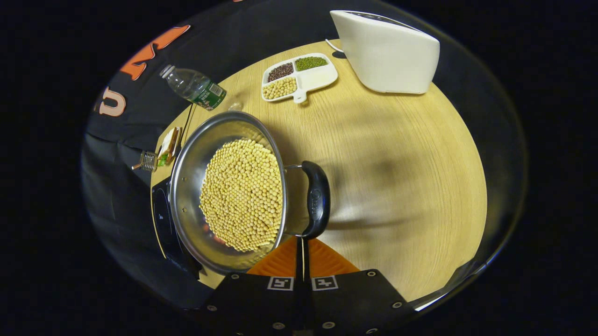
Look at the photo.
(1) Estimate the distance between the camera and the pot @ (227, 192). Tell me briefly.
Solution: That's 234 mm.
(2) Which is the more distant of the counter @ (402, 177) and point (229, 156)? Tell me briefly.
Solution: Point (229, 156) is further.
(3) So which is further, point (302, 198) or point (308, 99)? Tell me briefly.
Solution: Point (308, 99), by depth.
